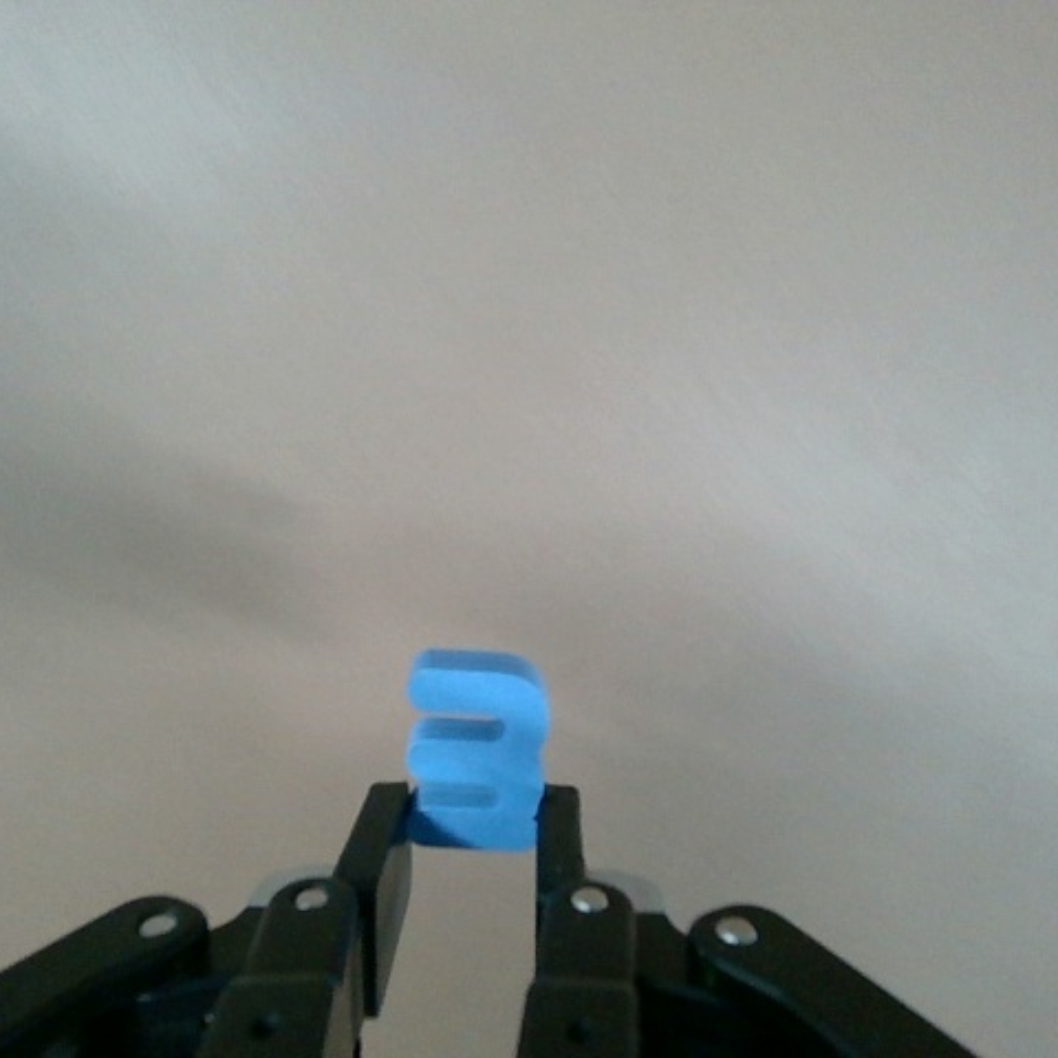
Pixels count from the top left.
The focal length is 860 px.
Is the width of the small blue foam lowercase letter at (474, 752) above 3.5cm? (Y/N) N
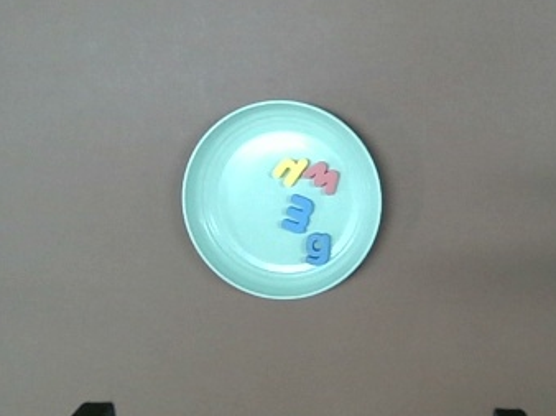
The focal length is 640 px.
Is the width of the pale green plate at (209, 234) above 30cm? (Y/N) N
